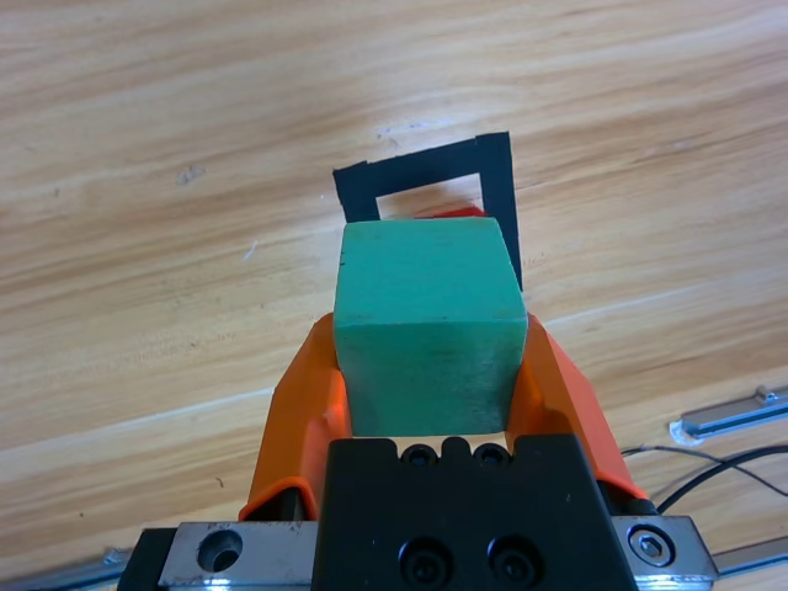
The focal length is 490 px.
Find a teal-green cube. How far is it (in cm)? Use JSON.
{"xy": [431, 319], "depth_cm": 10.1}
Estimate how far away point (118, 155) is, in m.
0.256
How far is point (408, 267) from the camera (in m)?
0.114
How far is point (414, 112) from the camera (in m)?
0.265
